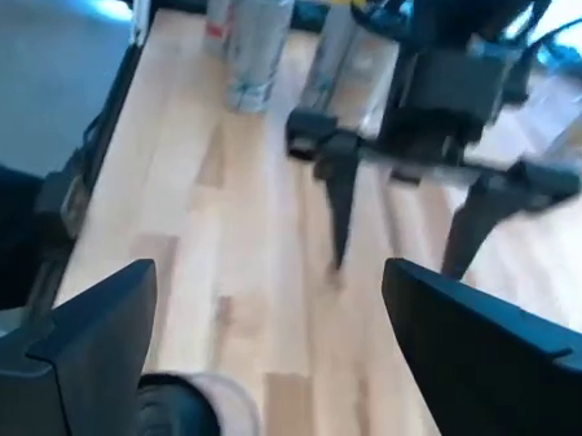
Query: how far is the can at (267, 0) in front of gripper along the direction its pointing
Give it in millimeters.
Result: 372 millimeters
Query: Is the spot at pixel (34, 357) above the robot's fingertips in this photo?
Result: no
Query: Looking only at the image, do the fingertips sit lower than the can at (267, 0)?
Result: yes
